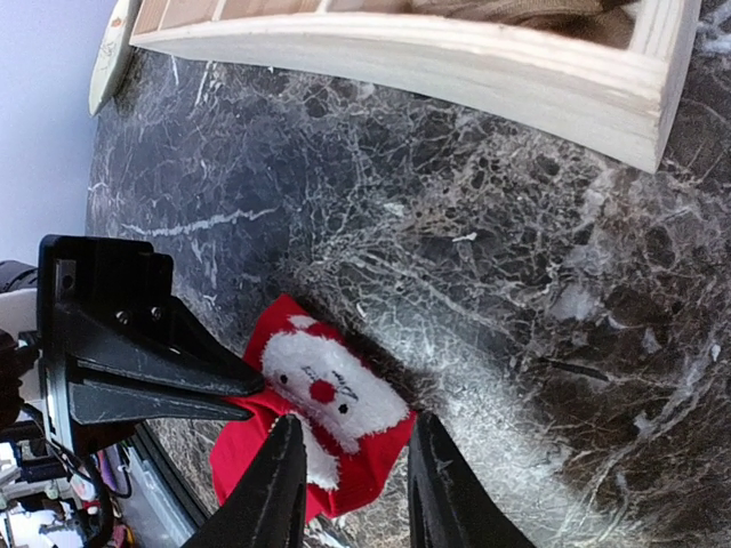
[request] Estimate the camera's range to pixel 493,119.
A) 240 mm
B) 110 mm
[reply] B)
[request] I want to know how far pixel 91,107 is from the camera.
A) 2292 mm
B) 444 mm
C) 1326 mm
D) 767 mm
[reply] B)
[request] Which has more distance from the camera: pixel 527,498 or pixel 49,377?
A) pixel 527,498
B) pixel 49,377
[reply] B)
